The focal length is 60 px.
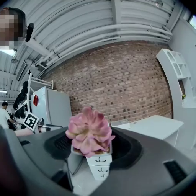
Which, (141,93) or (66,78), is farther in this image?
(66,78)

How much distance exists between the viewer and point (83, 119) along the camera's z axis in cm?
7.3

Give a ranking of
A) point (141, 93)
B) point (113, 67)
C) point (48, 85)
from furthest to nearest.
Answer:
point (48, 85) > point (113, 67) > point (141, 93)

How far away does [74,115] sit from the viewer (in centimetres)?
111.9

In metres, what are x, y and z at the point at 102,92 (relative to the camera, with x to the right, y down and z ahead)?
(0.089, -0.102, 1.053)

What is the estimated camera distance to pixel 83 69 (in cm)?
117.1

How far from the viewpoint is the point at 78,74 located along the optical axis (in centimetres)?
118.3

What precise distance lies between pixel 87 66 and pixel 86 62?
11.6 centimetres

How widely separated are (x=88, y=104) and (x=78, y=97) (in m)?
0.263

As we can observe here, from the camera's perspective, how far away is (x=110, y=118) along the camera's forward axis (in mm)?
989

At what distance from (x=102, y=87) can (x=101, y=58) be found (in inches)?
26.25

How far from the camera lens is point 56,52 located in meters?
0.958

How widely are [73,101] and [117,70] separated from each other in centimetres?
107.8

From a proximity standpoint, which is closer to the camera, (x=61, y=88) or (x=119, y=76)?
(x=119, y=76)

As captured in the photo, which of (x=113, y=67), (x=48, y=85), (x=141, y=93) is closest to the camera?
(x=141, y=93)

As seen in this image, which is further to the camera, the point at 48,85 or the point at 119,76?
the point at 48,85

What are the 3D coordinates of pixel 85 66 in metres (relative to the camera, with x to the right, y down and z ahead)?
(-0.258, -0.694, 1.167)

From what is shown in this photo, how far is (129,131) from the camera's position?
70 millimetres

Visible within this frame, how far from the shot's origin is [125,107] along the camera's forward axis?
96.1 cm

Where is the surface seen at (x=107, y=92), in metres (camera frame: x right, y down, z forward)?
(0.171, -0.107, 1.038)

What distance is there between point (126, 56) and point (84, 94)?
1.198m

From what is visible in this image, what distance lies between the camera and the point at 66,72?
1.257m

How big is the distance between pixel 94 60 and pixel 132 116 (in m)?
1.356
